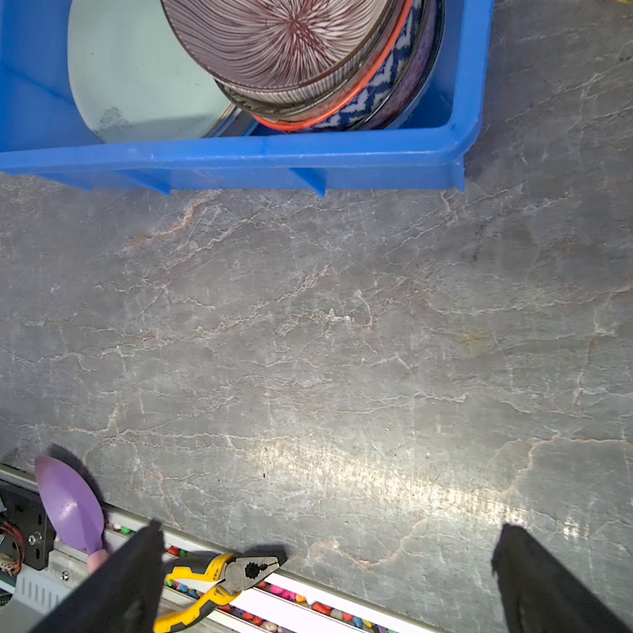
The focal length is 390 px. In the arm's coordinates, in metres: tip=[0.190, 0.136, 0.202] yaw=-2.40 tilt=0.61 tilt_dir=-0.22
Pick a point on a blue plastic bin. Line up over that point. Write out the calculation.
Blue plastic bin: at (217, 164)
Going straight down, the gripper lands at: (428, 409)
Error right in the image ≈ -0.107 m
Error up in the image ≈ 0.143 m
Image right, in the arm's axes = (cos(yaw), sin(yaw)) = (cos(-2.40), sin(-2.40)) = (-0.737, -0.675)
Image up, in the arm's axes = (-sin(yaw), cos(yaw)) = (0.675, -0.737)
Move = error right × image right + error up × image up = -0.107 × (-0.737, -0.675) + 0.143 × (0.675, -0.737) = (0.175, -0.033) m
Goal = tip + move = (0.190, 0.136) + (0.175, -0.033) = (0.365, 0.103) m
Length of the move = √(0.175² + (-0.033)²) = 0.178 m
Already lined up (within 0.02 m)? 0.178 ≥ 0.02, so no
